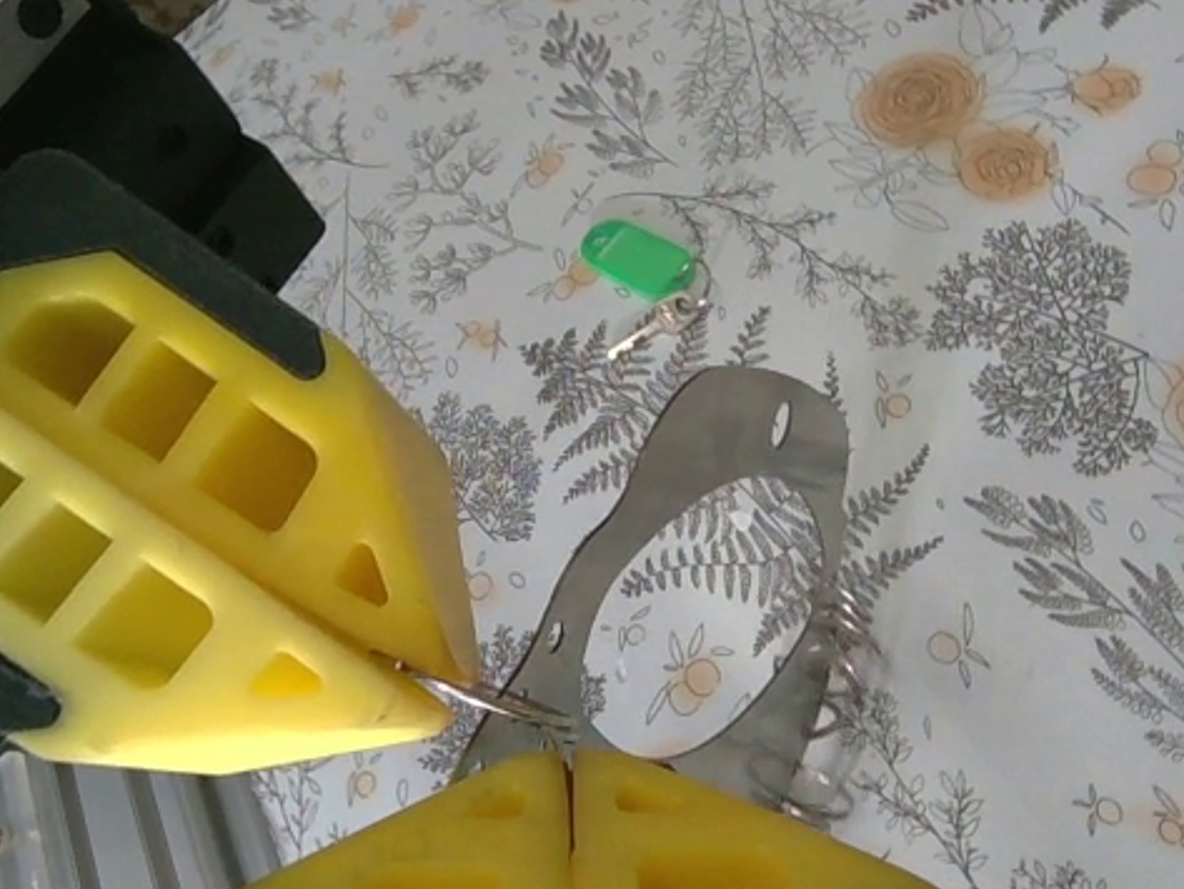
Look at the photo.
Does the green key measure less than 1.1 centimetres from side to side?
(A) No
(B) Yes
A
